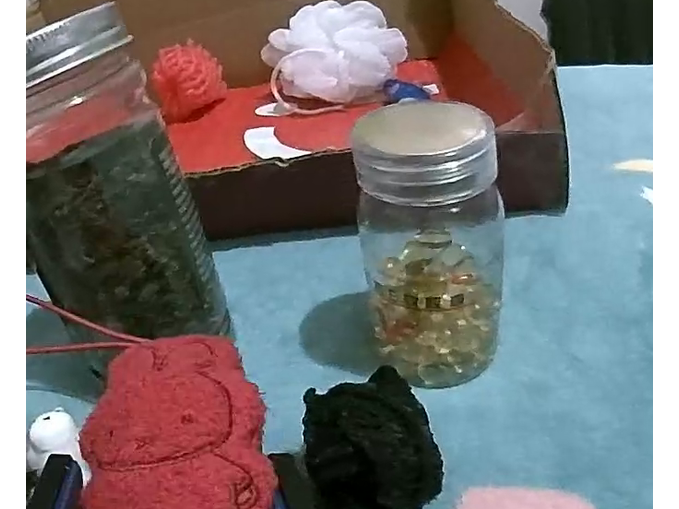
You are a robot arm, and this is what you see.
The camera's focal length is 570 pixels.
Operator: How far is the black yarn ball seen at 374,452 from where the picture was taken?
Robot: Roughly 11.9 cm.
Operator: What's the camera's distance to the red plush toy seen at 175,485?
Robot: Roughly 9.0 cm.
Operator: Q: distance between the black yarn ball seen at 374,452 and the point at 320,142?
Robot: Roughly 23.9 cm.
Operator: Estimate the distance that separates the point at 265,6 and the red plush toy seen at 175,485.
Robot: Roughly 41.7 cm.
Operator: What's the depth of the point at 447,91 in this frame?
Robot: Roughly 38.1 cm.
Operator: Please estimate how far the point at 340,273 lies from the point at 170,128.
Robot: Roughly 24.6 cm.
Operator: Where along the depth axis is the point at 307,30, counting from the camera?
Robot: Roughly 37.1 cm.
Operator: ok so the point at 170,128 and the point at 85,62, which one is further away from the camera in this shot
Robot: The point at 170,128.
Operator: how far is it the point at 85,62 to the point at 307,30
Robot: Roughly 27.1 cm.
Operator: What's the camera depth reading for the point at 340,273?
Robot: Roughly 22.7 cm.
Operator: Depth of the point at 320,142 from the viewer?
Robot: Roughly 33.2 cm.
